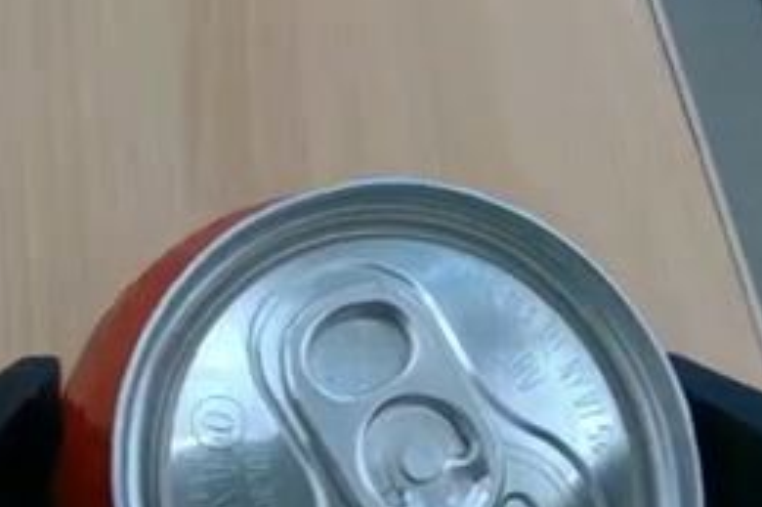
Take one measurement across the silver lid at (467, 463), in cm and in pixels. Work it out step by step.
Physical span ≈ 5.4 cm
Edge pixels: (115, 463), (696, 463)
Span in the image = 696 − 115 = 581 px
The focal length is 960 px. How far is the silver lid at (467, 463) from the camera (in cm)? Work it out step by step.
Distance from the camera = focal length × physical span / span in the image = 960 × 5.4 / 581 = 8.9 cm
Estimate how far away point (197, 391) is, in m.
0.087
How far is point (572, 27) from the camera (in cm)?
27.2
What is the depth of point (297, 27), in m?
0.250
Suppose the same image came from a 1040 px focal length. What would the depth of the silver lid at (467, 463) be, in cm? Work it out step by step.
Distance from the camera = focal length × physical span / span in the image = 1040 × 5.4 / 581 = 9.7 cm
